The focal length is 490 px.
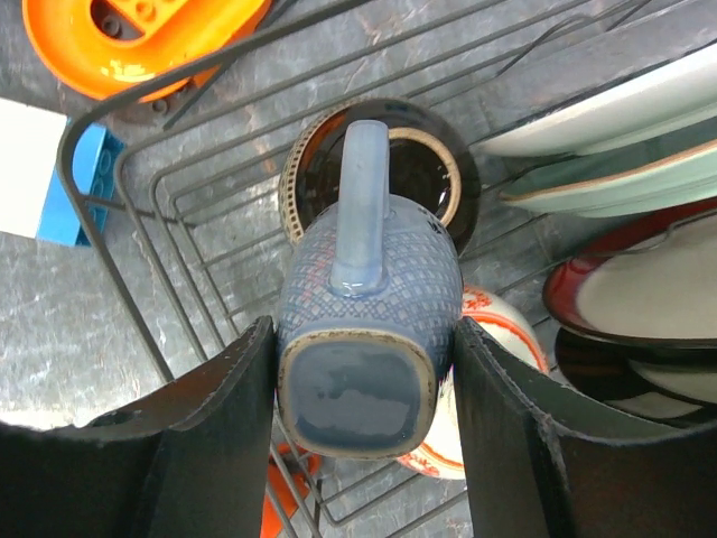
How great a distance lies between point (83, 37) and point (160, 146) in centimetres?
6.5

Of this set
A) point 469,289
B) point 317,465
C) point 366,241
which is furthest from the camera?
point 317,465

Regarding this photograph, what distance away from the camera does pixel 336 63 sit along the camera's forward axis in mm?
258

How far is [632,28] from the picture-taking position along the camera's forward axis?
33.3 centimetres

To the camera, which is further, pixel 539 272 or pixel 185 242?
pixel 539 272

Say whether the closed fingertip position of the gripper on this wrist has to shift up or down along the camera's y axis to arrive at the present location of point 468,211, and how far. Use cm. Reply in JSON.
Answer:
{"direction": "up", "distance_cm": 4.5}

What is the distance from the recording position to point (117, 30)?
0.861ft

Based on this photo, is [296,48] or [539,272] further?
[539,272]

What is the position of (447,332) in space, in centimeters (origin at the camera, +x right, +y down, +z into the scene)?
(2.5, 1.8, 13.6)

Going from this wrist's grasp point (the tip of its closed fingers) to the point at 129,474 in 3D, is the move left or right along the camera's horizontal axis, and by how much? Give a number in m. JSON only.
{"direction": "left", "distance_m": 0.029}

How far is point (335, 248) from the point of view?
134mm

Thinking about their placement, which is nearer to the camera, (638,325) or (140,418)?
(140,418)

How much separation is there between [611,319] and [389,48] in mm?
209

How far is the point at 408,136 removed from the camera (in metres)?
0.219

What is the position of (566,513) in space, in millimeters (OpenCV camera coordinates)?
(27, 32, 62)

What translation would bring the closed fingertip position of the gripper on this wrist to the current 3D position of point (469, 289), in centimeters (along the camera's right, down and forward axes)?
(5.9, -0.6, 11.9)

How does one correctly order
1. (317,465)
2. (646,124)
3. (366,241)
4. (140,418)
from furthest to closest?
1. (317,465)
2. (646,124)
3. (366,241)
4. (140,418)

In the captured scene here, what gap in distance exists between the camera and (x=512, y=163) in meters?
0.314

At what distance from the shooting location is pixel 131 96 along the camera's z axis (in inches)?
7.13

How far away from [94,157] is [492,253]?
237 millimetres

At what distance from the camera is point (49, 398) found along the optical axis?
0.908 ft

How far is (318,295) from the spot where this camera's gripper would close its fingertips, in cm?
2.5

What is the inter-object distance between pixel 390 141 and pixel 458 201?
42mm

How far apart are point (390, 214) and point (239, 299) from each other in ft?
0.543

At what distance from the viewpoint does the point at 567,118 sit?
0.172 meters

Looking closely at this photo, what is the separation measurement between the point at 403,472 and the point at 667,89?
0.835 ft

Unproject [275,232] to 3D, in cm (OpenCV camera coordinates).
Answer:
(-5.0, -2.2, 29.3)
